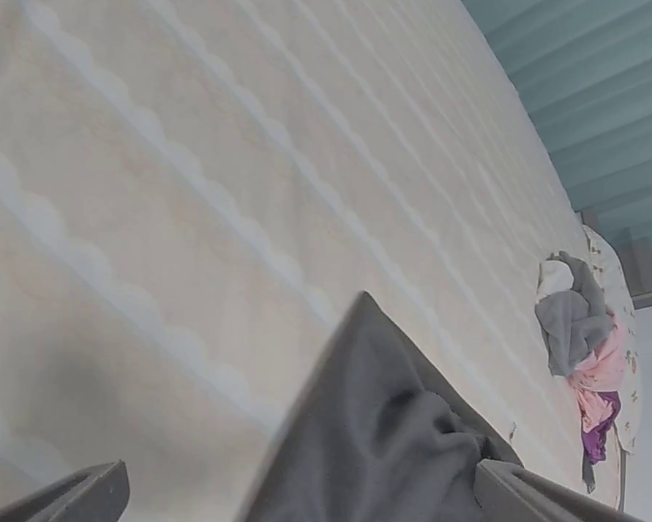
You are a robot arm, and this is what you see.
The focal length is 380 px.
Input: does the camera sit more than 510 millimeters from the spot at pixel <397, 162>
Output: No
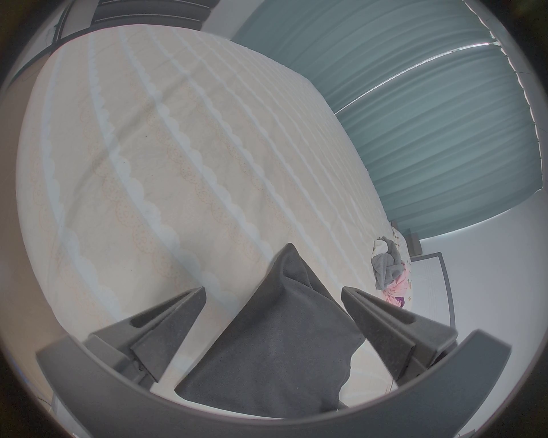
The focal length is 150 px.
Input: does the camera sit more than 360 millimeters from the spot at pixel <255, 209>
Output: No
